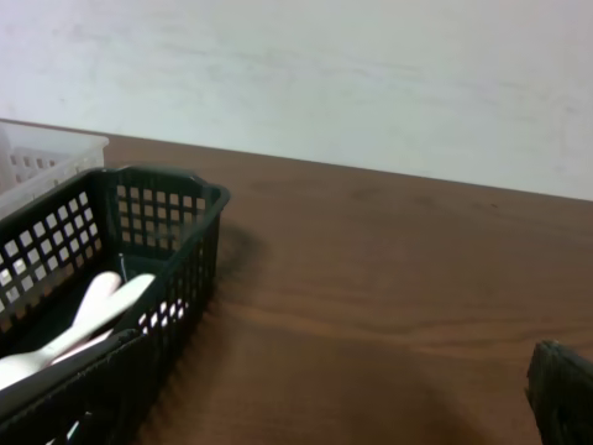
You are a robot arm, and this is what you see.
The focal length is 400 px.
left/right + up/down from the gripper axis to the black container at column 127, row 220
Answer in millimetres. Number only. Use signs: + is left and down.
196, 82
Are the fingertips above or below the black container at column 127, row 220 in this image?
Below
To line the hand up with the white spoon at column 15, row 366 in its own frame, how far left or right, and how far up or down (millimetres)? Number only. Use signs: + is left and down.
199, 112
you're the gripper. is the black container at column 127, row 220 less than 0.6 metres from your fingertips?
Yes
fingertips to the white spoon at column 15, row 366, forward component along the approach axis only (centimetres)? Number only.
11.2
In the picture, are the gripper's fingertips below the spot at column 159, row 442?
No
